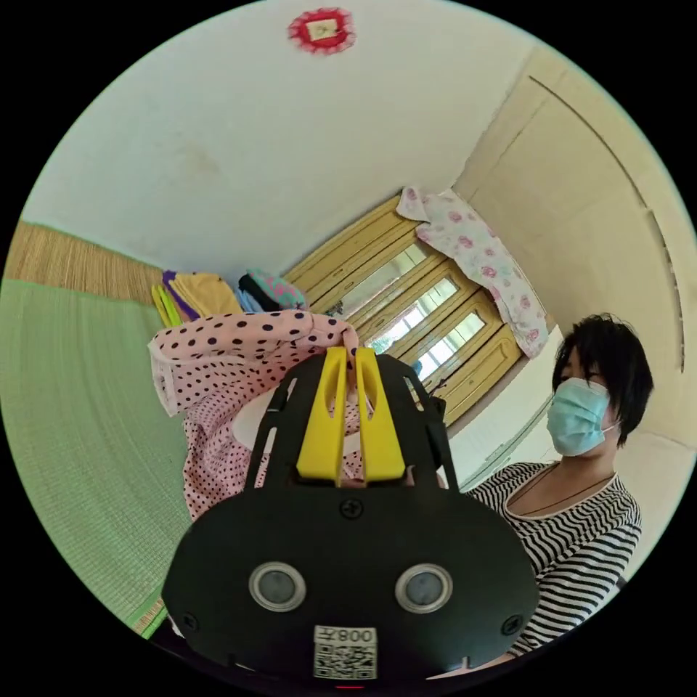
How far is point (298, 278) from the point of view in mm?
1476

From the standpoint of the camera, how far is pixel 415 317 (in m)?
1.487

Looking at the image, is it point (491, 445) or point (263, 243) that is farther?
point (491, 445)

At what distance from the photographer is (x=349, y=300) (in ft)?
4.878

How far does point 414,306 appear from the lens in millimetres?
1487

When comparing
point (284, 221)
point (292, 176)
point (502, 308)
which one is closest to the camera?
point (292, 176)

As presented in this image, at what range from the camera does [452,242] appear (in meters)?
1.341

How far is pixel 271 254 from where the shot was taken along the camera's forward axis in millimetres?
1200

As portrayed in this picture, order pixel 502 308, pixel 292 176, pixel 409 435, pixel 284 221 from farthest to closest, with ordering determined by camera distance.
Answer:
pixel 502 308
pixel 284 221
pixel 292 176
pixel 409 435

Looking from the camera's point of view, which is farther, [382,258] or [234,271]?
[382,258]

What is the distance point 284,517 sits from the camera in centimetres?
4.4

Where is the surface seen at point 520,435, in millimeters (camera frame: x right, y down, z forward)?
(1433, 691, 1307)

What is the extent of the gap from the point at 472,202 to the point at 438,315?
4.637 feet

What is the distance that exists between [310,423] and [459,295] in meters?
1.665

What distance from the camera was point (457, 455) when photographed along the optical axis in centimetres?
137.9

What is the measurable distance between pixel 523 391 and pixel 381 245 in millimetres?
1644

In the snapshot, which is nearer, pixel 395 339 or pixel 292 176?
pixel 292 176

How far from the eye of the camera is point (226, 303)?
2.501 feet

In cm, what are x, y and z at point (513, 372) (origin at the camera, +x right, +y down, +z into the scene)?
(130.9, 14.0, 134.8)

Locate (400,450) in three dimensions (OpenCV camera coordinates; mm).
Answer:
(17, 34, 68)

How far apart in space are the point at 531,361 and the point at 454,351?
0.718m

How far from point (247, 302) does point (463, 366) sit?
153.7 centimetres

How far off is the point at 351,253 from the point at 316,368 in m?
1.558
